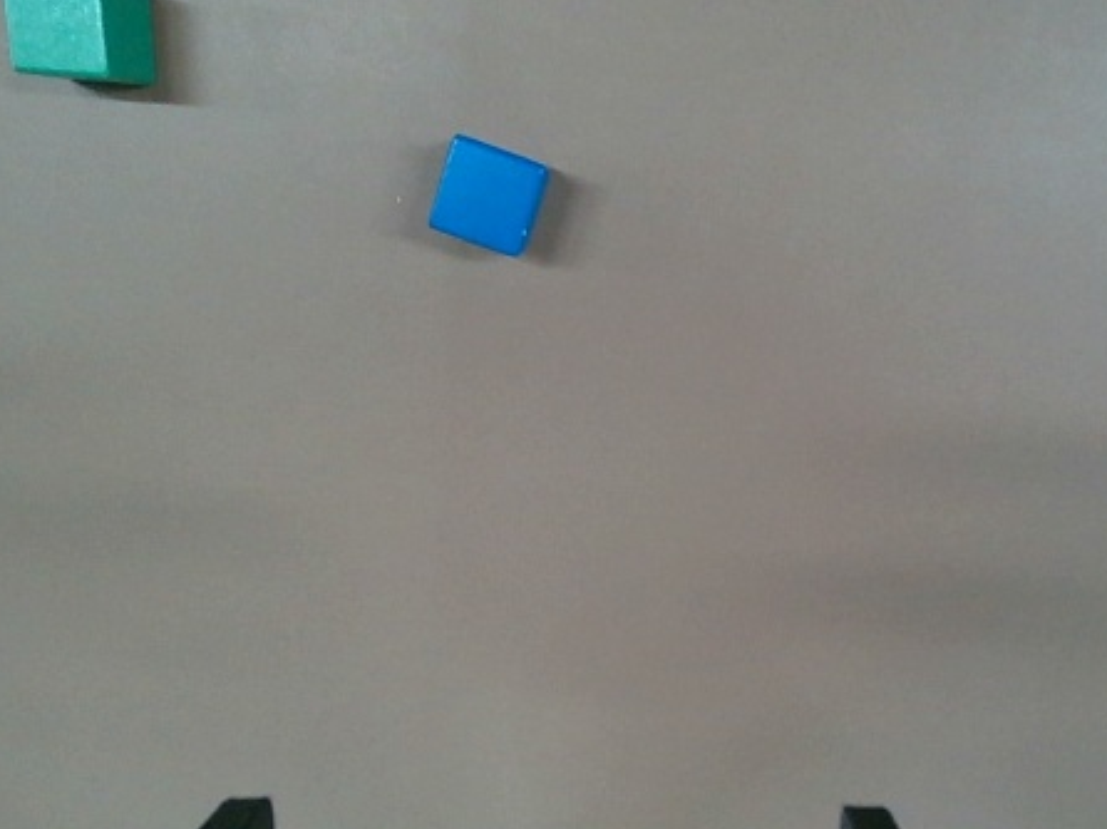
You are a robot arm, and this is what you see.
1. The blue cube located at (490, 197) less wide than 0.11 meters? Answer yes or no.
yes
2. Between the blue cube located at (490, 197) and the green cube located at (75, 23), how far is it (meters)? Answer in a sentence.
The distance of the green cube located at (75, 23) from the blue cube located at (490, 197) is about 0.218 meters.
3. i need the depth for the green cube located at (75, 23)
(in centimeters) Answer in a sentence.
The green cube located at (75, 23) has a depth from the camera of 46.9 centimeters.
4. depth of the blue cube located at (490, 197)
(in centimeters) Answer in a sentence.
The distance from the camera to the blue cube located at (490, 197) is 49.4 centimeters.
